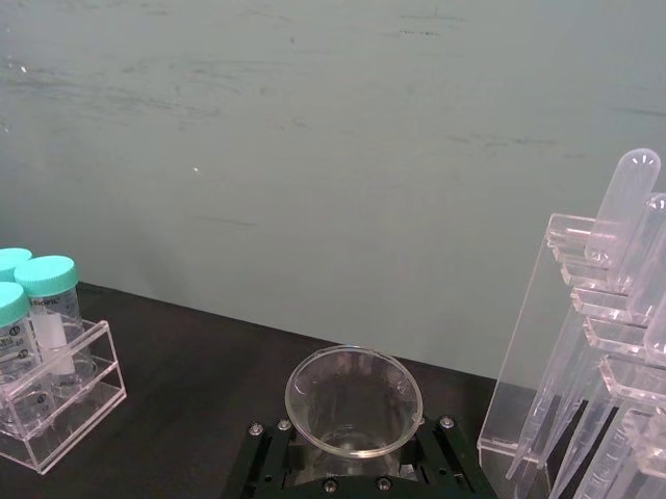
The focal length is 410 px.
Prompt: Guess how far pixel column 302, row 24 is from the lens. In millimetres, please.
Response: I'd say 536 millimetres.

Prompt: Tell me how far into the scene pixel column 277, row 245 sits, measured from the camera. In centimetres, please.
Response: Maybe 71.2 centimetres.

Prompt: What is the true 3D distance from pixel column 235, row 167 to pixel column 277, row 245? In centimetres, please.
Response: Estimated: 14.8 centimetres.

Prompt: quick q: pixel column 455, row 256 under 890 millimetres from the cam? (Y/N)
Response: Y

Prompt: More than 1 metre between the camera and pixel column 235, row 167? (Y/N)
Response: N

